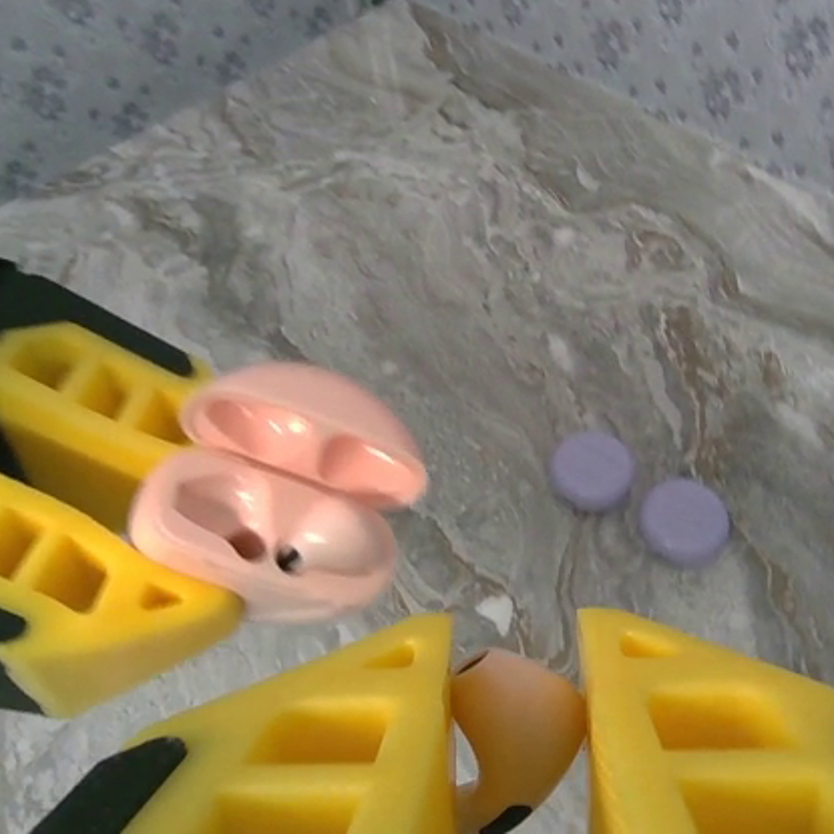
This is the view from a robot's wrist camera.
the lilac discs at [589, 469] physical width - 5 centimetres
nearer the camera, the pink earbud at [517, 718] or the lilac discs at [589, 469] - the pink earbud
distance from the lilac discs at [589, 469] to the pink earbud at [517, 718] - 37 centimetres
